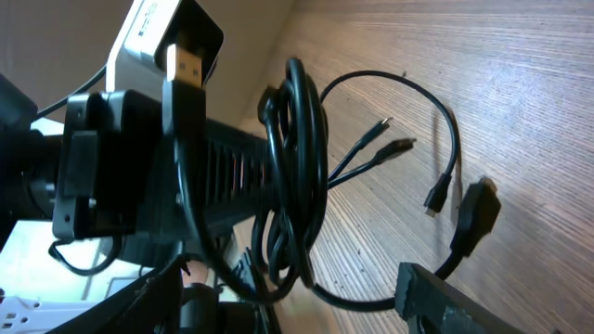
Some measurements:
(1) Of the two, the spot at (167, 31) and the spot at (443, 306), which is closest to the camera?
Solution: The spot at (443, 306)
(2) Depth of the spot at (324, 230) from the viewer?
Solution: Approx. 43.9 cm
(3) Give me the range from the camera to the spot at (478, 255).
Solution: Approx. 25.6 cm
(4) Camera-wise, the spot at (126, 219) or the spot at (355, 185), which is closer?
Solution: The spot at (126, 219)
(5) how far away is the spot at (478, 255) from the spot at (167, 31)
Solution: Approx. 28.5 cm
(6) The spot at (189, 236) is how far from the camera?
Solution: Approx. 13.7 cm
